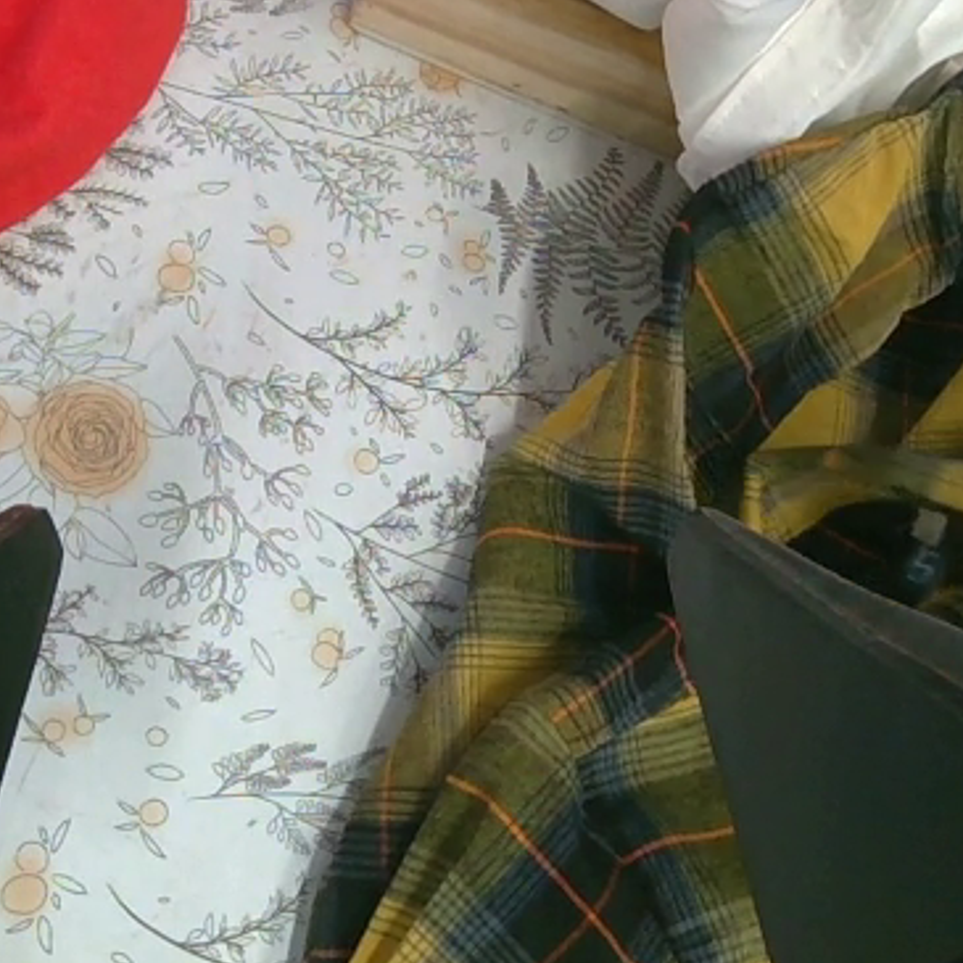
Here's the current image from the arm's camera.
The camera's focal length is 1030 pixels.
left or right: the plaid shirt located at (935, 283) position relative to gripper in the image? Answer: right
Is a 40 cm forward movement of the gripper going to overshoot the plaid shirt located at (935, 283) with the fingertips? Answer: yes
